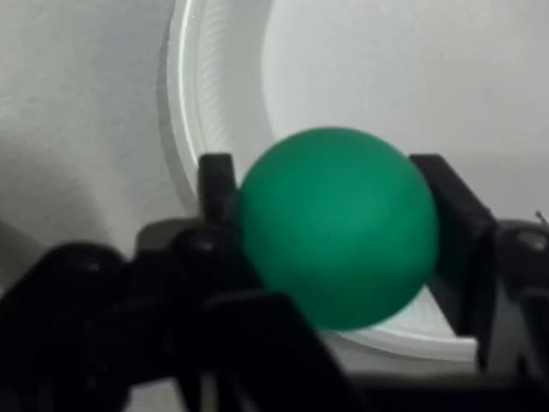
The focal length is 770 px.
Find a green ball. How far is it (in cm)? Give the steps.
Pixel: (336, 198)
Edge pixels: (266, 151), (412, 298)
Size in the image = √((412 − 266)² + (298 − 151)²) = 207 px
Real size ≈ 3.9 cm
Depth = focal length × real size ÷ size in the image = 770 × 3.9 ÷ 207 = 14.5 cm
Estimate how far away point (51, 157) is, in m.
0.323
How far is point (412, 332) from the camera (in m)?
0.305
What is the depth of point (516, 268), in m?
0.118
